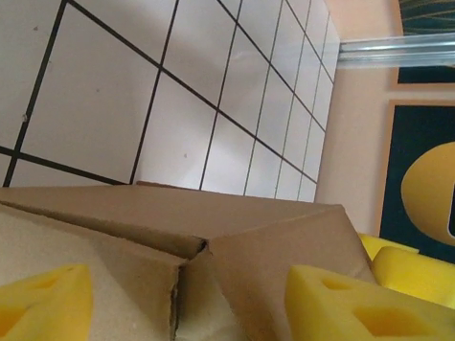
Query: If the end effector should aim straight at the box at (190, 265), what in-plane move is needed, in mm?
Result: right 1; up 4
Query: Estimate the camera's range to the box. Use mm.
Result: 94
